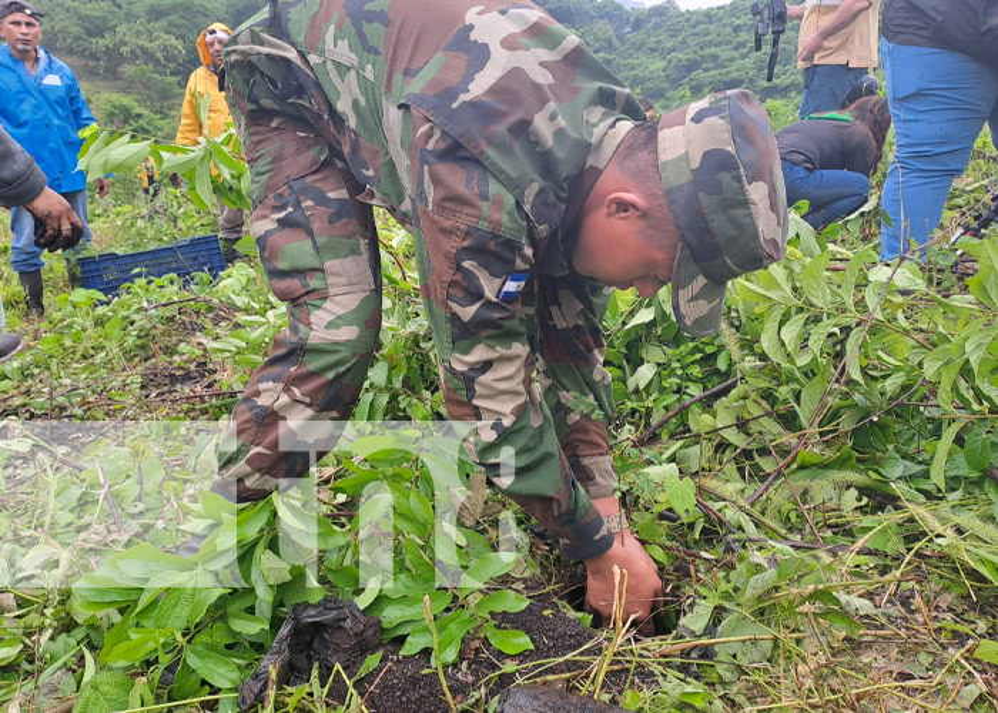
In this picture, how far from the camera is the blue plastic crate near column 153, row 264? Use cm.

Around 436.1 cm

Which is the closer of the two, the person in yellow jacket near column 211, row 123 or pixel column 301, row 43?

Pixel column 301, row 43

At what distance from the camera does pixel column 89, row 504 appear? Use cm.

Around 244.7 cm

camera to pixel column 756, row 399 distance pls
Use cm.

Around 248.5 cm

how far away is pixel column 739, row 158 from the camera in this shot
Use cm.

Around 176.1 cm

